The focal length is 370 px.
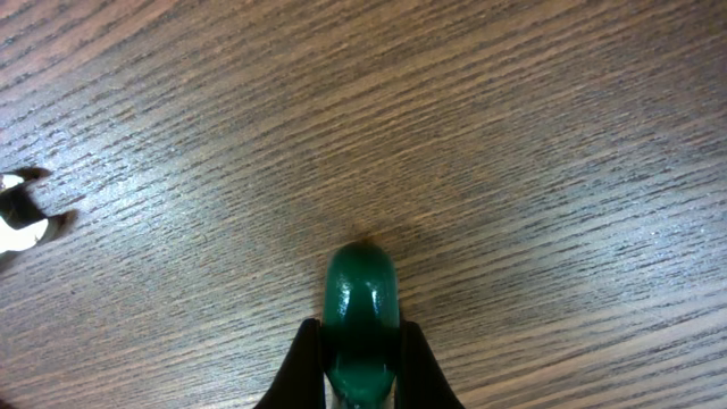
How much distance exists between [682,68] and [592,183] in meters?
0.03

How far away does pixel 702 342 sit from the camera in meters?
0.10

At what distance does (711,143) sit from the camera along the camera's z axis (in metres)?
0.08

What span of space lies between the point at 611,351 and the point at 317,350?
7.9 centimetres

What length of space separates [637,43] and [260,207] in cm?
9.2

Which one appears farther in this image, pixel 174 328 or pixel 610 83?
pixel 174 328

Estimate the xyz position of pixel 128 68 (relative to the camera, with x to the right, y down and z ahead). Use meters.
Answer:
(-0.054, -0.031, 0.085)

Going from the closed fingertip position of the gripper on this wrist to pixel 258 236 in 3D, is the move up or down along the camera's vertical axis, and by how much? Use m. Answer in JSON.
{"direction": "up", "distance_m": 0.026}

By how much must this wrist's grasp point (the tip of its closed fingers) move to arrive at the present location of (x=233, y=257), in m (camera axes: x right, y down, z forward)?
(-0.033, -0.021, 0.002)

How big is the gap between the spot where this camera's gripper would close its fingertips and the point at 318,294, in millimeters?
15

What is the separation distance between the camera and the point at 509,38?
0.257 feet

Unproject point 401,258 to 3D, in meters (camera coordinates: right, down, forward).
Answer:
(0.011, 0.014, 0.094)

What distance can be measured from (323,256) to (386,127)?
36mm

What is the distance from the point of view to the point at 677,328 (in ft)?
0.31

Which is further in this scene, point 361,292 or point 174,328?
point 174,328

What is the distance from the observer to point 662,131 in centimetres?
8.1

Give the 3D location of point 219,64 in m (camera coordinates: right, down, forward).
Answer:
(-0.032, -0.032, 0.084)

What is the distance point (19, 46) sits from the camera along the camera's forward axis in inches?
3.37

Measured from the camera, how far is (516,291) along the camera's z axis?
0.310 ft

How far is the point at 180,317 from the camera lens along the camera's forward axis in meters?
0.10

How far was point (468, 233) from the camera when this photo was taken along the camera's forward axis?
91 mm

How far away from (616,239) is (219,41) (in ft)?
0.34

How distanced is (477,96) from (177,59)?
6.9cm

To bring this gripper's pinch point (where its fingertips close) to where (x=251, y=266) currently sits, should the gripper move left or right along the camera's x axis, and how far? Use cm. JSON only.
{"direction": "left", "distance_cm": 2.9}
